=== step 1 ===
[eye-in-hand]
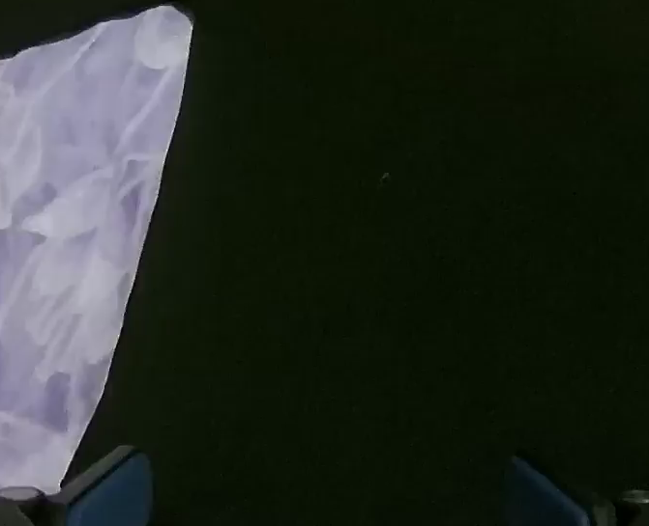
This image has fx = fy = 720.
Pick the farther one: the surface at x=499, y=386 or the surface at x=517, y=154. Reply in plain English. The surface at x=517, y=154, it's more distant.
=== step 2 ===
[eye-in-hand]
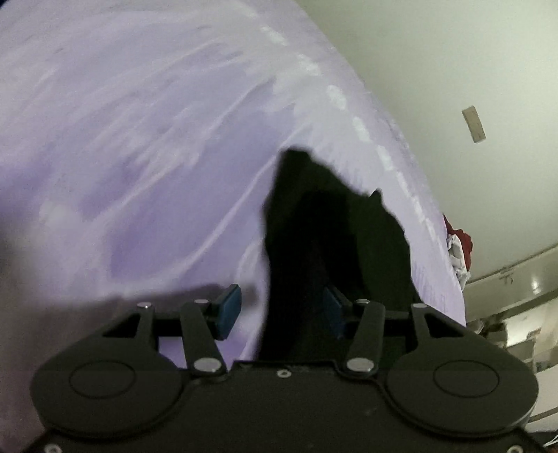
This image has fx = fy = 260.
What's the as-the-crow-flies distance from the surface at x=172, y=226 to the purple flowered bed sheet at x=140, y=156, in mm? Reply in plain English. roughly 53 mm
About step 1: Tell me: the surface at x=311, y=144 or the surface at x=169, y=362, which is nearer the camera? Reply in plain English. The surface at x=169, y=362 is nearer.
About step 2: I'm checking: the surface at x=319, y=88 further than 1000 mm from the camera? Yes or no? no
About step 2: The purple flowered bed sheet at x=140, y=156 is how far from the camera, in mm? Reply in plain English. Depth: 149 mm.
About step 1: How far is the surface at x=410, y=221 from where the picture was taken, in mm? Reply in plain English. The camera is 356 mm from the surface at x=410, y=221.
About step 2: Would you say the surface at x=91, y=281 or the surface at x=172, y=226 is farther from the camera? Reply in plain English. The surface at x=172, y=226 is further.
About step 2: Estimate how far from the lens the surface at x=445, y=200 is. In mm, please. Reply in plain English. 1613 mm, roughly.
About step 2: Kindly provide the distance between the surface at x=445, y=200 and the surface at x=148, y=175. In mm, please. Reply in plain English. It's about 1921 mm.
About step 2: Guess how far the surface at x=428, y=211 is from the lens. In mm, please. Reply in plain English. I'd say 778 mm.
